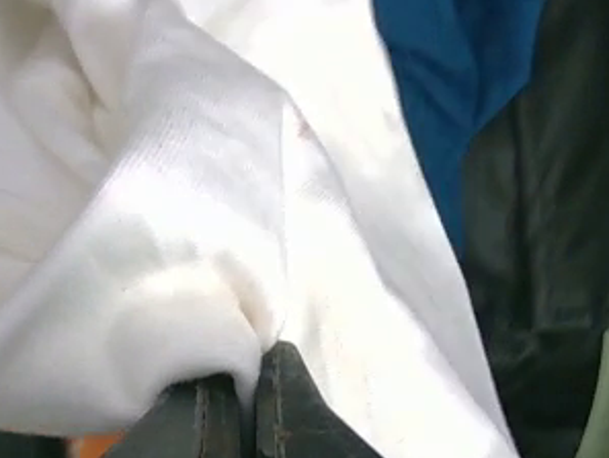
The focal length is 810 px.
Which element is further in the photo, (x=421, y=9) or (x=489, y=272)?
(x=489, y=272)

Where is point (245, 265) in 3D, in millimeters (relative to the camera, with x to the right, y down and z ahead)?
(-10, 6, 128)

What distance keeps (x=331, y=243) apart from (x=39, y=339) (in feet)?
0.181

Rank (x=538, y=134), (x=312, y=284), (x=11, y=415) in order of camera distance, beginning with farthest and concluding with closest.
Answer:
(x=538, y=134) > (x=312, y=284) > (x=11, y=415)

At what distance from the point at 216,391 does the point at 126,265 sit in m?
0.025

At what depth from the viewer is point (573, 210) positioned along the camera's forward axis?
0.436 metres

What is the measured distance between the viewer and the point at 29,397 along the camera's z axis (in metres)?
0.121

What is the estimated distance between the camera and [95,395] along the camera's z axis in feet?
0.394

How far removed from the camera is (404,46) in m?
0.365

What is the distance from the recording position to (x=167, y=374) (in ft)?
0.378

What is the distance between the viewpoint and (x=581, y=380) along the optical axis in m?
0.459

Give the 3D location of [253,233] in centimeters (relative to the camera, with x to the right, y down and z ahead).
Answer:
(-0.8, 0.1, 13.1)

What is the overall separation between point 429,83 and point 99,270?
292 mm

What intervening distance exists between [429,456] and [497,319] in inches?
12.63

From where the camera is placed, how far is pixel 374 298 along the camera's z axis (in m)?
0.151

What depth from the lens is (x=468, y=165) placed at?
441 mm

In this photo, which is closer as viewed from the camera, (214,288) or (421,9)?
(214,288)
